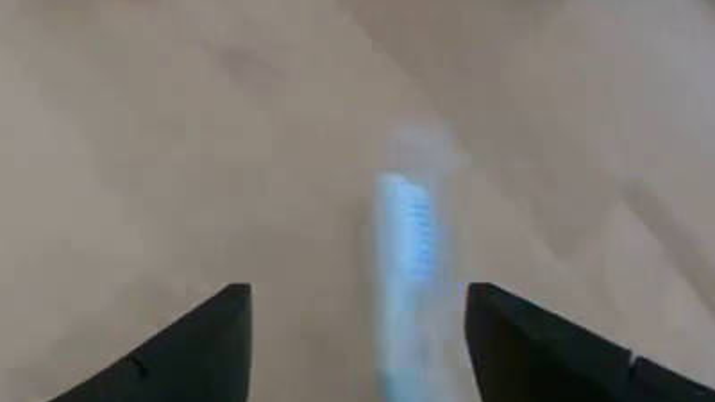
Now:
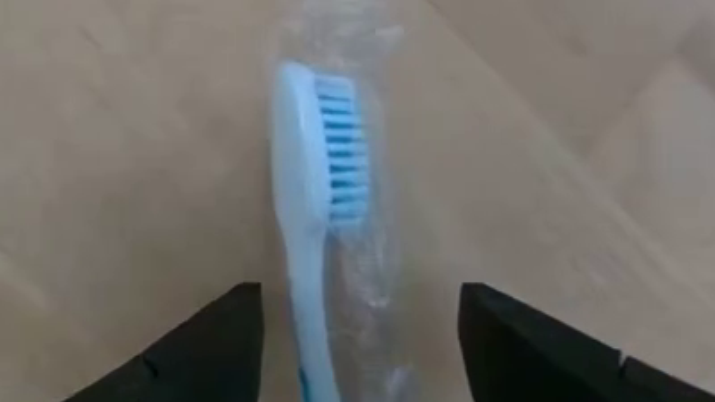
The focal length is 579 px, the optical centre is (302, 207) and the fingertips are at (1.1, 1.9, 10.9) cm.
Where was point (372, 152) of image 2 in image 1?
[439, 236]
